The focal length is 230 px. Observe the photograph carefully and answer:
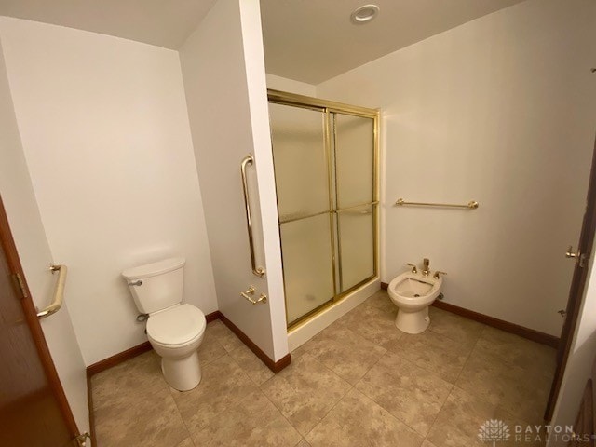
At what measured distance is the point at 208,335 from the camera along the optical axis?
204cm

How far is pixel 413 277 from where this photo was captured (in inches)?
83.7

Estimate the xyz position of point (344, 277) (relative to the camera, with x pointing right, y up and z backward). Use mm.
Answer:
(449, -530, -2270)

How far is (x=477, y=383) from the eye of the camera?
145 cm

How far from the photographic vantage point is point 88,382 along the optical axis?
161cm

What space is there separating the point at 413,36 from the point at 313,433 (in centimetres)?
276

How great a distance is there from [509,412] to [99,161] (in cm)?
293

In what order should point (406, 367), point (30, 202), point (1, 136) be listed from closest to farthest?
point (1, 136) → point (30, 202) → point (406, 367)

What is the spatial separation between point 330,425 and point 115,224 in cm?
191

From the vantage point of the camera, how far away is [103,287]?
5.56ft

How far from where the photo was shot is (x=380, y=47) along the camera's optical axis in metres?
1.95

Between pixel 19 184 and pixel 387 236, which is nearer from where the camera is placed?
pixel 19 184

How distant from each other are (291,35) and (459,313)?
267 cm

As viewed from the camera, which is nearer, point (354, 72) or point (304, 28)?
point (304, 28)

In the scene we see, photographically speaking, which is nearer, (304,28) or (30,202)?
(30,202)

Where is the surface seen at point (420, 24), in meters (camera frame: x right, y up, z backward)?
(0.88, 1.43, -1.68)

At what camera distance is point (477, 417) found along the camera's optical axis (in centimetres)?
125

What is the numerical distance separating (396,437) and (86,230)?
2252mm

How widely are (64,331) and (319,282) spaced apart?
1.70m

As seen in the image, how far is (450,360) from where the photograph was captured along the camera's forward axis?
1621 millimetres

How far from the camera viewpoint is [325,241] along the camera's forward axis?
6.84ft

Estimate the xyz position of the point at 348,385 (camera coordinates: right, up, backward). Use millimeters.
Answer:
(325, -1035, -1494)

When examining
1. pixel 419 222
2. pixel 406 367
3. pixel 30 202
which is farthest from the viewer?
pixel 419 222
